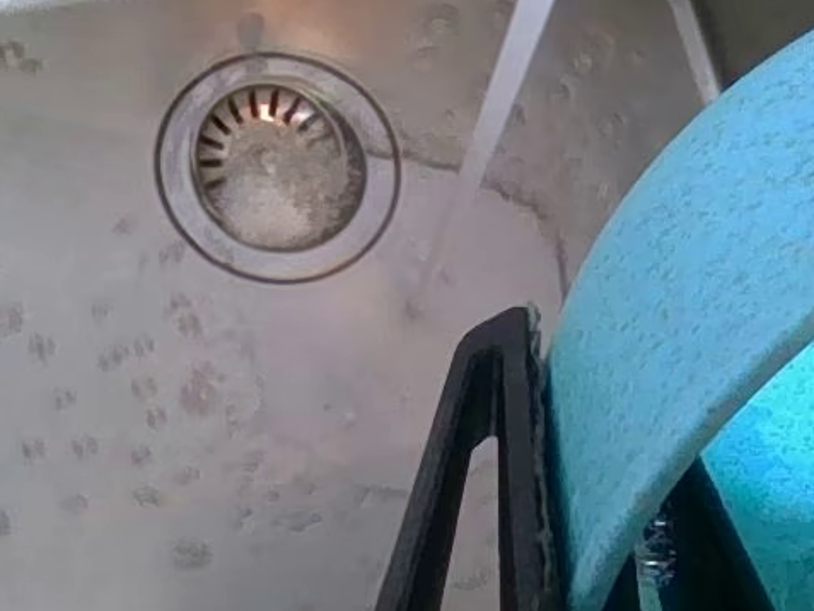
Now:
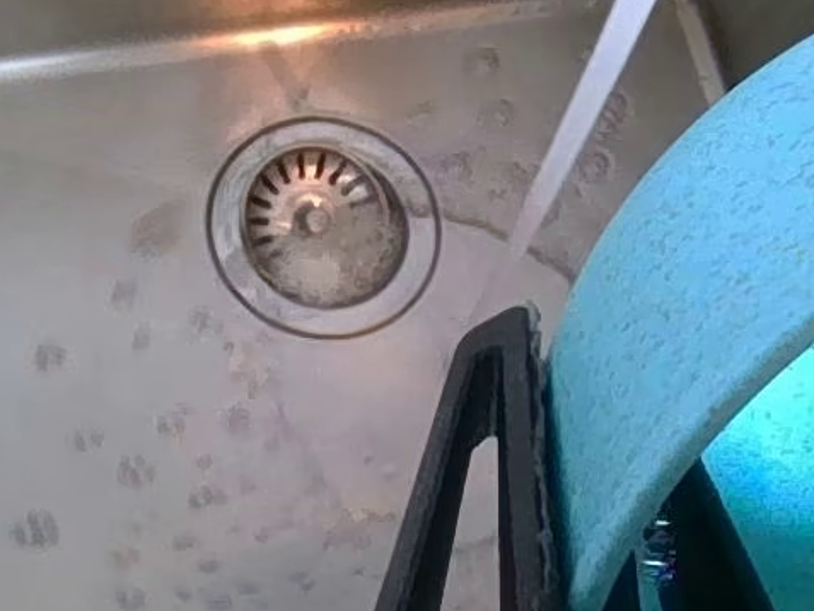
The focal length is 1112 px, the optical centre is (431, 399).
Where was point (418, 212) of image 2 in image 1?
[377, 150]
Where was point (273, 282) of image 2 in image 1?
[227, 226]
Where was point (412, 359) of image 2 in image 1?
[371, 301]
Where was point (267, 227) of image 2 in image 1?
[219, 169]
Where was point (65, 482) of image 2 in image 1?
[16, 438]
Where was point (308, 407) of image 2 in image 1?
[266, 354]
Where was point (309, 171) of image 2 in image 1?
[262, 109]
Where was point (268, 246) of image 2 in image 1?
[221, 188]
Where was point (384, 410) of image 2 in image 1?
[346, 356]
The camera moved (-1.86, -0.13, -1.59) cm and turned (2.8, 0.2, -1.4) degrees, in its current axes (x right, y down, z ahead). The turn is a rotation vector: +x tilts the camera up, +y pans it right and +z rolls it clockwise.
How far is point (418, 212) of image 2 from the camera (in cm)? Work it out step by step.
In image 1: (377, 150)
Lens distortion: small
Corrected for the turn = (377, 150) rotated by (-2.8, -0.2, 1.4) degrees = (379, 205)
Parallax in x = 379 − 418 = -39 px
Pixels from centre = 379 − 431 = -52 px
Depth = (focal length × move right − pixels from centre × move ahead) / parallax = (1112 × (-1.86) − (-52) × (-1.59)) / (-39) = (-2068.32 − 82.68) / (-39) = -2151 / (-39) = 55.2 cm
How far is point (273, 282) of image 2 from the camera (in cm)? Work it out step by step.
In image 1: (227, 226)
Lens distortion: small
Corrected for the turn = (227, 226) rotated by (-2.8, -0.2, 1.4) degrees = (228, 276)
Parallax in x = 228 − 273 = -45 px
Pixels from centre = 228 − 431 = -203 px
Depth = (focal length × move right − pixels from centre × move ahead) / parallax = (1112 × (-1.86) − (-203) × (-1.59)) / (-45) = (-2068.32 − 322.77) / (-45) = -2391.09 / (-45) = 53.1 cm
